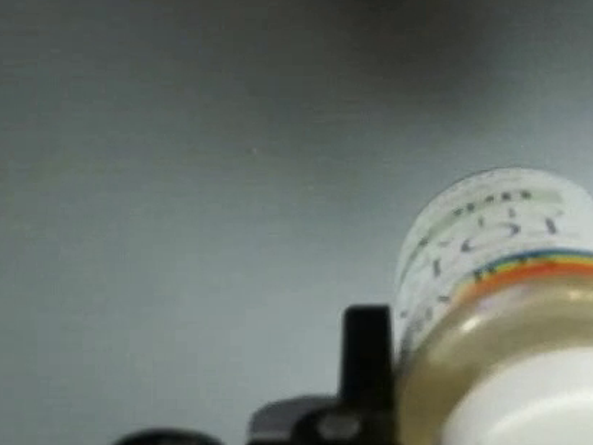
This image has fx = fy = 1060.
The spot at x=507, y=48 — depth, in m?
approx. 0.380 m

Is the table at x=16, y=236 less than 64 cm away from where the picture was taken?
yes

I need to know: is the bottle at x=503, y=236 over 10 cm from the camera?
yes

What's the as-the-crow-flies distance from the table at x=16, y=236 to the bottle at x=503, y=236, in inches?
approx. 11.0 in

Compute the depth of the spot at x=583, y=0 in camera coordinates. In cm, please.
approx. 37.3 cm

